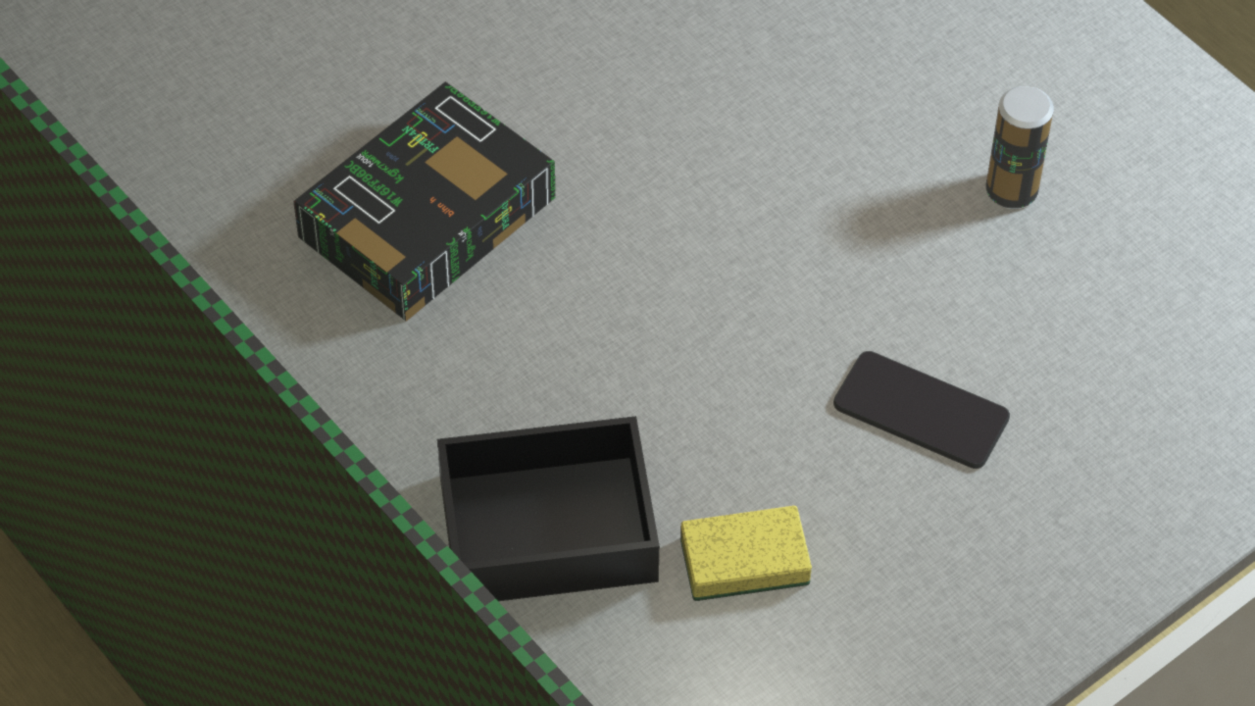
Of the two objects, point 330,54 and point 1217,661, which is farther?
point 330,54

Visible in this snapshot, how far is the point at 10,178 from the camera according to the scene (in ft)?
9.40

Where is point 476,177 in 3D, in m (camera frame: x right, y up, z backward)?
(-0.149, 0.172, -3.022)

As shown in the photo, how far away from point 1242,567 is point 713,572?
498mm

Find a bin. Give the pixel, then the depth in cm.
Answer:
(551, 508), 286.5 cm

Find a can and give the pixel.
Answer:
(1019,147)

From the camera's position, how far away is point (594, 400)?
9.646ft

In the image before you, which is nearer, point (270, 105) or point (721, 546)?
point (721, 546)

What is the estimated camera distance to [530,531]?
9.348 feet

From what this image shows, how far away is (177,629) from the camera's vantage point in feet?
10.81

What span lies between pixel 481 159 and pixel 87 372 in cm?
43.9

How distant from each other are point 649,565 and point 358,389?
0.35 meters

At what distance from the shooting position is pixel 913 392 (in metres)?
2.94

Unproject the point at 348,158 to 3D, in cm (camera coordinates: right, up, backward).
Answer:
(-27.5, 19.2, -303.5)

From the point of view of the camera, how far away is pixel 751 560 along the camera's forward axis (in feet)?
9.19

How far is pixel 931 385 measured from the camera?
2.94 m

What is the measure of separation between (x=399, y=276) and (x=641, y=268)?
0.809 ft

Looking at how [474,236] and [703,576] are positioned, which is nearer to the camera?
[703,576]

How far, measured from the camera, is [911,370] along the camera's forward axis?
295.3 centimetres
